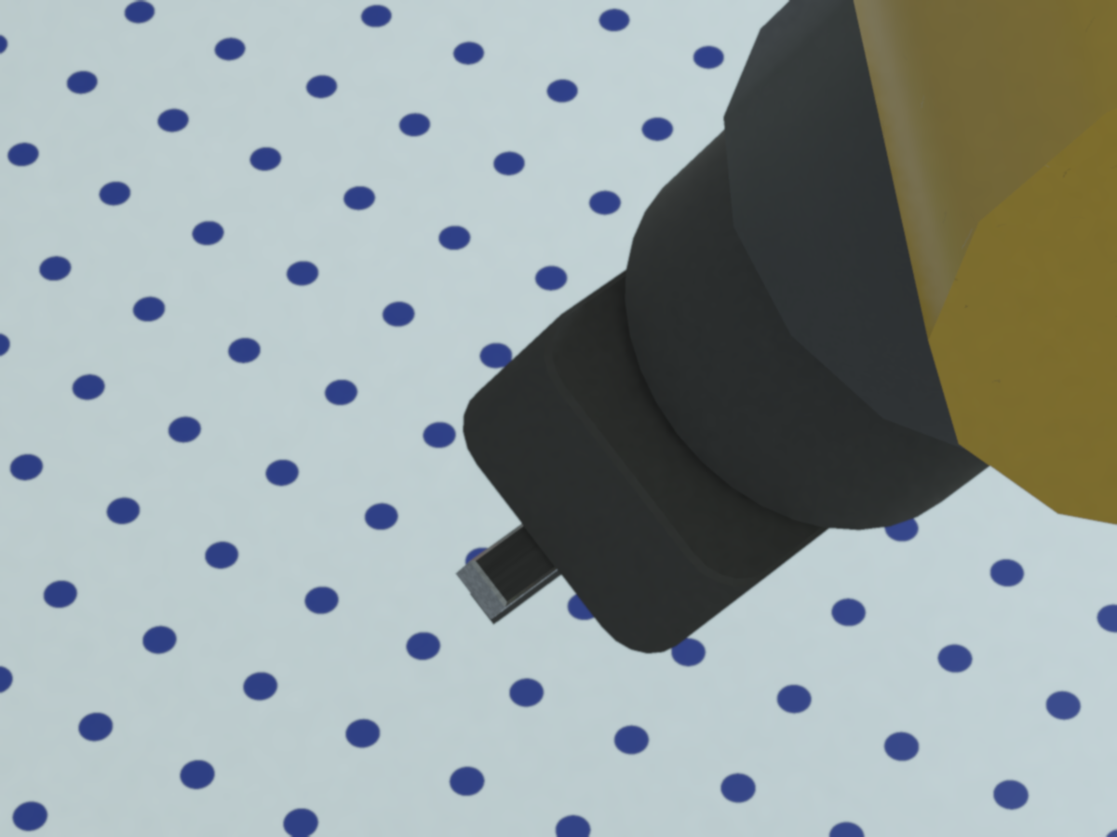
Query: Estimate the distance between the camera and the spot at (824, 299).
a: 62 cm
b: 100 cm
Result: a: 62 cm
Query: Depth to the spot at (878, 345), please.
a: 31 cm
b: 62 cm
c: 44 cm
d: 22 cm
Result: b: 62 cm
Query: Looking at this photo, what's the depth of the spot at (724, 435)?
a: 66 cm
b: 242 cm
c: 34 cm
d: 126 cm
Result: a: 66 cm
